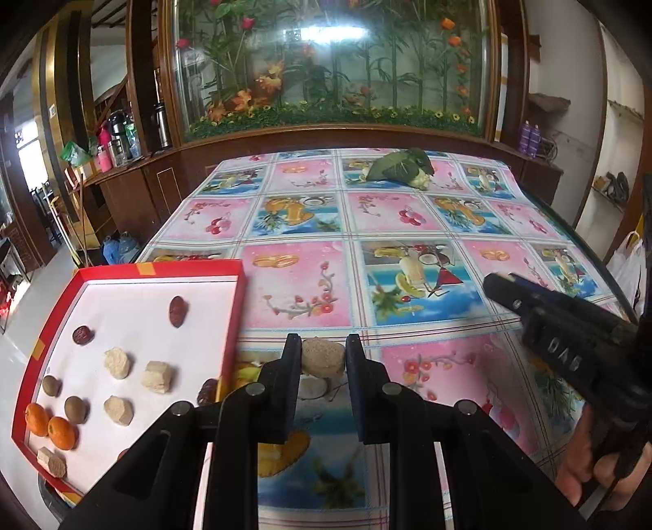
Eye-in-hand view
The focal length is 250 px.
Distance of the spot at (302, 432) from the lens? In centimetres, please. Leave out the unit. 15.1
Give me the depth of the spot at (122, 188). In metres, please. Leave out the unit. 1.075
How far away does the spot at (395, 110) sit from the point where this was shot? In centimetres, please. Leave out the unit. 110.1
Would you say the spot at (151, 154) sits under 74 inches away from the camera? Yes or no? yes
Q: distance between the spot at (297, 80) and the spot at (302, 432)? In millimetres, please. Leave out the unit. 1402
